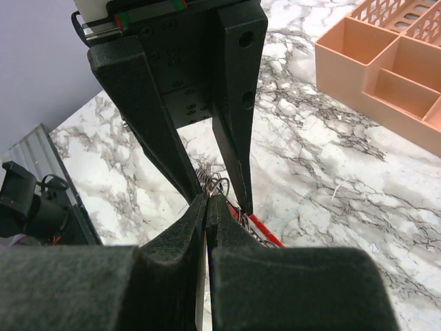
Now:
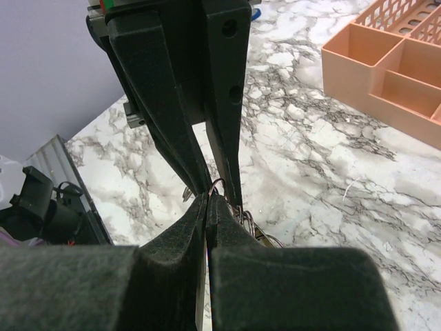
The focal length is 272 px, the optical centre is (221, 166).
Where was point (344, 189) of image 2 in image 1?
[334, 189]
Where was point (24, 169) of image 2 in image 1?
[4, 164]
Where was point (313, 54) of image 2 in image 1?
[306, 46]
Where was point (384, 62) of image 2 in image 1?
[378, 60]
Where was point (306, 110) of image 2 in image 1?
[297, 106]
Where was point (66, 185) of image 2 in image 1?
[51, 178]
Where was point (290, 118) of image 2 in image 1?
[281, 114]
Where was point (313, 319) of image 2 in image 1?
on the gripper
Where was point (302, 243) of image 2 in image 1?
[289, 242]
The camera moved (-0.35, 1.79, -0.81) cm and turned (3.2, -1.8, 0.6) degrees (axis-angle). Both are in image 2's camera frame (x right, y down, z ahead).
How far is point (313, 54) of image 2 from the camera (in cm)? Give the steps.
In image 1: (306, 46)
Lens distortion: small
Corrected for the turn = (306, 46) rotated by (-3.2, 1.8, -0.6) degrees = (312, 62)
Parallax in y = 62 - 54 = 8 px, too small to triangulate
Depth ≈ 50.9 cm
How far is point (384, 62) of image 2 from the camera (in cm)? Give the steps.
In image 1: (378, 60)
Lens distortion: small
Corrected for the turn = (378, 60) rotated by (-3.2, 1.8, -0.6) degrees = (385, 74)
Parallax in y = 74 - 62 = 12 px
Pixels from centre = 74 - 166 = -92 px
Depth = (focal length * move down - pixels from centre * move ahead) / parallax = (272 * 1.79 - (-92) * (-0.81)) / 12 = (486.88 - 74.52) / 12 = 412.36 / 12 = 34.4 cm
